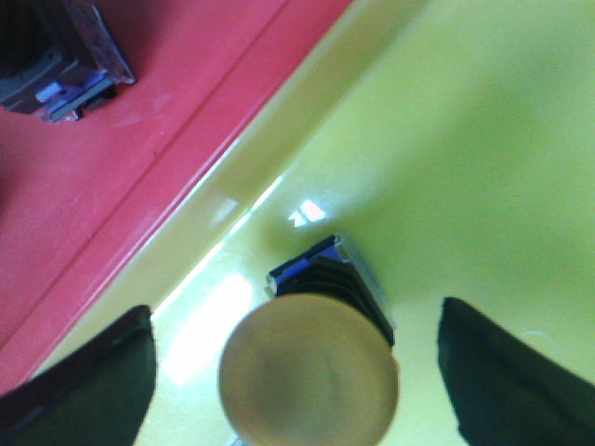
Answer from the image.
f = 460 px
the yellow tray at 430,135 lateral offset from jaws:
4.4 cm to the right
tool tip to the yellow tray at 430,135 along axis:
6.0 cm
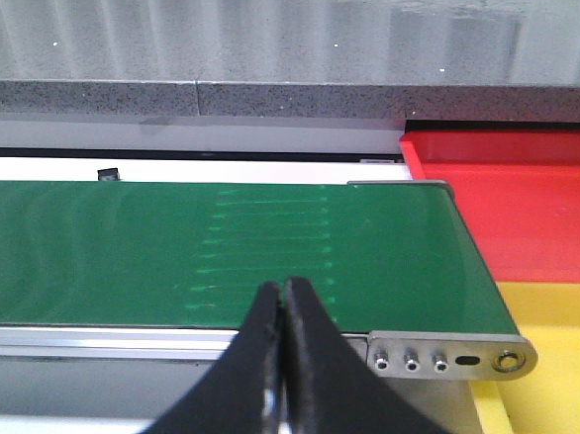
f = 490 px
the yellow tray at 555,399 lateral offset from jaws:
15.4 cm to the right
tool tip to the yellow tray at 555,399 along axis:
12.5 cm
